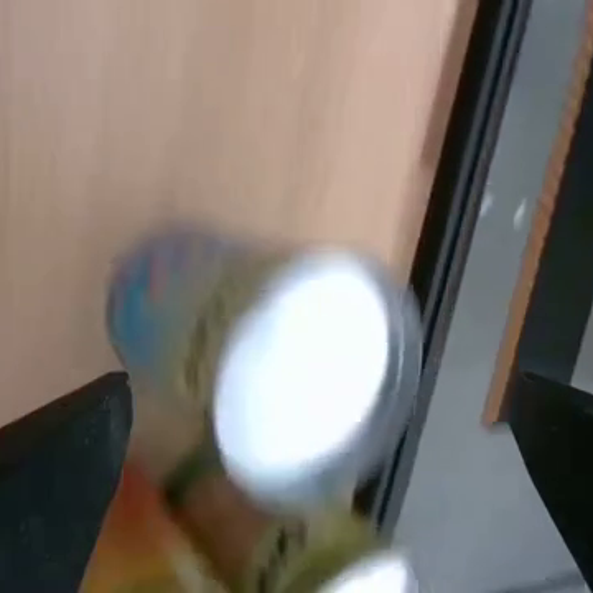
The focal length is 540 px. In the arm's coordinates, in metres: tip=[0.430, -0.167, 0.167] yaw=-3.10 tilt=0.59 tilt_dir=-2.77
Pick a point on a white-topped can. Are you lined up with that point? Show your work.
White-topped can: pixel (298, 379)
Going straight down, the gripper lands at: (272, 363)
Error right in the image ≈ 0.007 m
Error up in the image ≈ -0.005 m
Image right, in the arm's axes = (cos(yaw), sin(yaw)) = (cos(-3.10), sin(-3.10)) = (-0.999, -0.042)
Image up, in the arm's axes = (-sin(yaw), cos(yaw)) = (0.042, -0.999)
Move = error right × image right + error up × image up = 0.007 × (-0.999, -0.042) + (-0.005) × (0.042, -0.999) = (-0.007, 0.005) m
Goal = tip + move = (0.430, -0.167) + (-0.007, 0.005) = (0.423, -0.162) m
Length of the move = √((-0.007)² + 0.005²) = 0.009 m
Lined up (within 0.02 m)? 0.009 < 0.02, so yes
